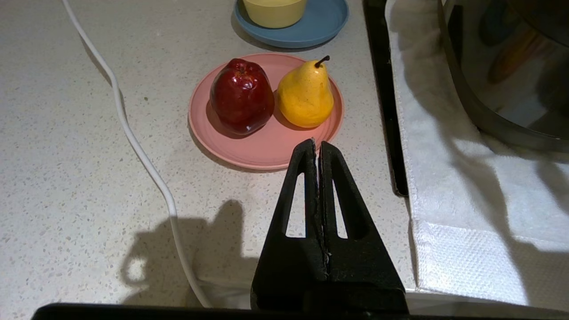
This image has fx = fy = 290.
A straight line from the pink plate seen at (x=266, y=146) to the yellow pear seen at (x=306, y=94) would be 75 mm long.
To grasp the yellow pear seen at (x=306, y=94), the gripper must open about 63 mm.
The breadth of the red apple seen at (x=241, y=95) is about 66 mm.
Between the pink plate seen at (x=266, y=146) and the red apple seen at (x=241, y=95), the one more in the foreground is the red apple.
